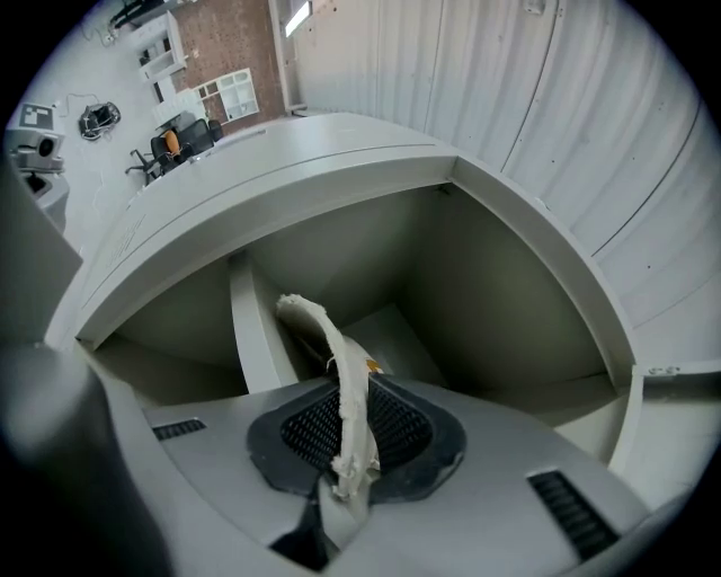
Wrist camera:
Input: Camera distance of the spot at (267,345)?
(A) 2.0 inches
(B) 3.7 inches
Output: (B) 3.7 inches
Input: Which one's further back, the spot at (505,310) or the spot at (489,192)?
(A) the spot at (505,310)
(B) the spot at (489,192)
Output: (A) the spot at (505,310)
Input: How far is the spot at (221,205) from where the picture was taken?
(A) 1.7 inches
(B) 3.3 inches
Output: (B) 3.3 inches
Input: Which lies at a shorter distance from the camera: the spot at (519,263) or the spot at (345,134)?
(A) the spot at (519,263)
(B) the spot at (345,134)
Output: (A) the spot at (519,263)
